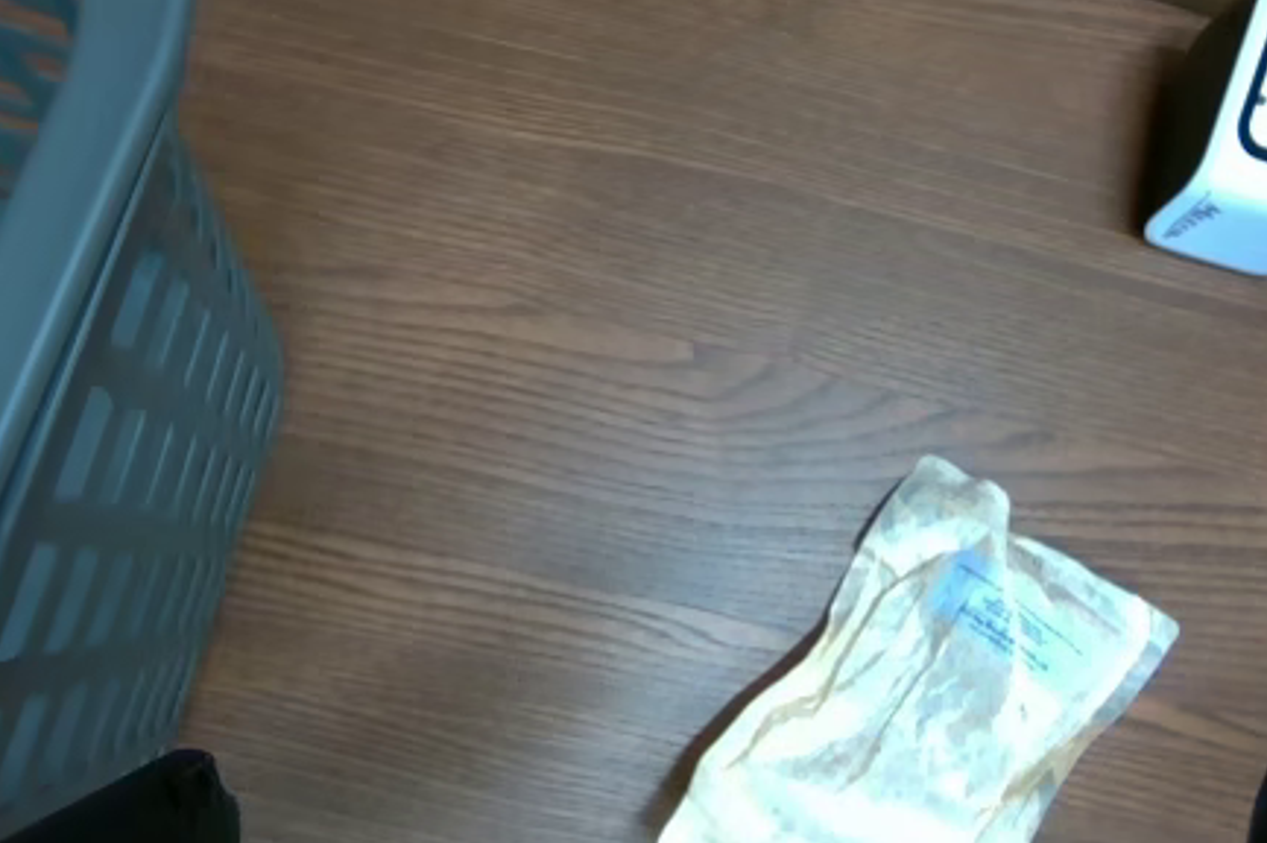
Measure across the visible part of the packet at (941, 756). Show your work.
Physical span ~ 12.3 cm
Edge pixels: (806, 658), (1036, 824)
Apparent span = sqrt((1036 - 806)**2 + (824 - 658)**2) = 284 px
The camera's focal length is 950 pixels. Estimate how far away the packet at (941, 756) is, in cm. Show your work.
Distance = focal length * physical span / apparent span = 950 * 12.3 / 284 = 41.1 cm
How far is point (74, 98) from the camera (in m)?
0.165
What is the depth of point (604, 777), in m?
0.424
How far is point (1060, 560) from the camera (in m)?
0.451
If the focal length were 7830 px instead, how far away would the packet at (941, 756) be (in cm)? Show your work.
Distance = focal length * physical span / apparent span = 7830 * 12.3 / 284 = 339.1 cm
